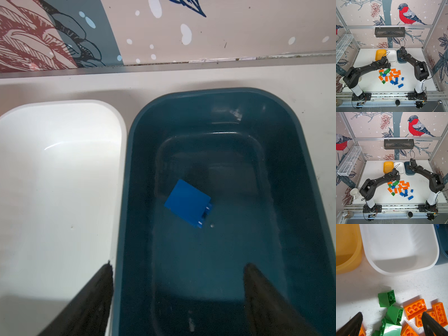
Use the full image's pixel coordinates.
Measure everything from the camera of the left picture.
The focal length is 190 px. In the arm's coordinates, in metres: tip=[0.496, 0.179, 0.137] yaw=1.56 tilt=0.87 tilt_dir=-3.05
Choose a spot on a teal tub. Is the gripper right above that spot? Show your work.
Teal tub: pixel (288, 140)
Spot straight below the gripper: (190, 259)
Gap right in the image ≈ 0.102 m
Gap up in the image ≈ 0.100 m
Image right, in the arm's axes = (cos(yaw), sin(yaw)) = (cos(1.56), sin(1.56)) = (0.011, 1.000)
Image up, in the arm's axes = (-sin(yaw), cos(yaw)) = (-1.000, 0.011)
Move = gap right × image right + gap up × image up = 0.102 × (0.011, 1.000) + 0.100 × (-1.000, 0.011) = (-0.099, 0.103) m
New position = tip + move = (0.496, 0.179) + (-0.099, 0.103) = (0.397, 0.282) m
Length of the move = √((-0.099)² + 0.103²) = 0.143 m
Lined up (within 0.02 m)? 0.143 ≥ 0.02, so no
